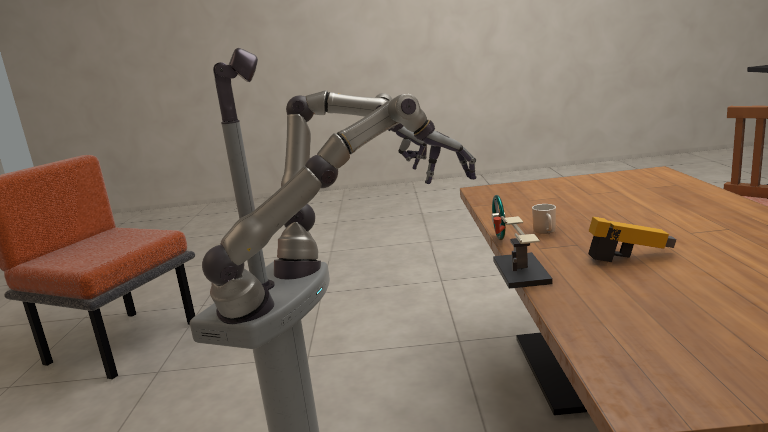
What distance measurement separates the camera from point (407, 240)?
4503 millimetres

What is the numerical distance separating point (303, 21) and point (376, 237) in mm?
2721

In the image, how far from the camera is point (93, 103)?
613.2 centimetres

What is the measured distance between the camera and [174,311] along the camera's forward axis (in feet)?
11.94

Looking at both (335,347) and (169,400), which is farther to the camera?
(335,347)

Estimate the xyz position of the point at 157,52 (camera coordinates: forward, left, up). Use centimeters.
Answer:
(598.9, 245.9, 177.5)

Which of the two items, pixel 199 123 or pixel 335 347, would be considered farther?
pixel 199 123

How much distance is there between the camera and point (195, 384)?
2.77 metres

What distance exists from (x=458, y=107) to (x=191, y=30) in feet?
9.92

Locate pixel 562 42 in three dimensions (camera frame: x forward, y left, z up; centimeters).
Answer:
(603.4, -195.2, 189.7)

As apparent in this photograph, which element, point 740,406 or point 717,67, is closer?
point 740,406

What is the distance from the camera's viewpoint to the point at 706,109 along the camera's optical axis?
6.27 meters

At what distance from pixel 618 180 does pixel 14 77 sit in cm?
632.9

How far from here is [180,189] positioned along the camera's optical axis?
6.43 metres

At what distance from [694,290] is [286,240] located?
47.94 inches

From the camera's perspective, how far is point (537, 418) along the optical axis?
2.25m

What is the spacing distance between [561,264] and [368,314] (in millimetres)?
1739

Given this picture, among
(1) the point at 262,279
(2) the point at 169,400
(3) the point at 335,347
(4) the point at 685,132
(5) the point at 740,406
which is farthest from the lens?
(4) the point at 685,132

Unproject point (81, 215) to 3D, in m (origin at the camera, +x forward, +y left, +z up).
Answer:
(3.266, 1.791, 0.003)

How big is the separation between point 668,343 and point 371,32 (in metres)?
5.29

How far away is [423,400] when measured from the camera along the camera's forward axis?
2448mm

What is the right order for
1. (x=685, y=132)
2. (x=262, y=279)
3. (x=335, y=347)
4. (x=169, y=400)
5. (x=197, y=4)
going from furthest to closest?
1. (x=685, y=132)
2. (x=197, y=4)
3. (x=335, y=347)
4. (x=169, y=400)
5. (x=262, y=279)

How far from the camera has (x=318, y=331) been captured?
3.17m
